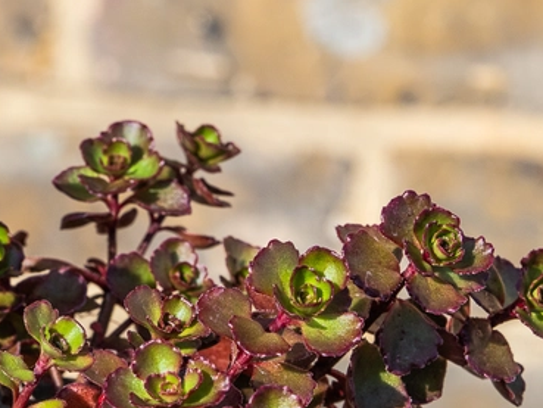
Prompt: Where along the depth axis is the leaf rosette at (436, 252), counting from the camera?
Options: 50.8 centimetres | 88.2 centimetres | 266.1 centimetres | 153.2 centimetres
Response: 50.8 centimetres

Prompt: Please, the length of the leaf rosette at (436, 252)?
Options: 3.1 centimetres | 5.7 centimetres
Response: 3.1 centimetres

